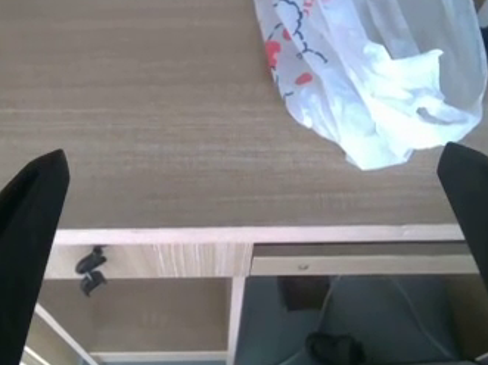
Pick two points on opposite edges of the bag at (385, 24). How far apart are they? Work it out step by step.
Real size ≈ 21.5 cm
Endpoints: (267, 53), (473, 4)
Apparent size = √((473 − 267)² + (53 − 4)²) = 212 px
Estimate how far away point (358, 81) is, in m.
0.37
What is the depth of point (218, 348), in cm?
94.7
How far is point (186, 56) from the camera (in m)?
0.52
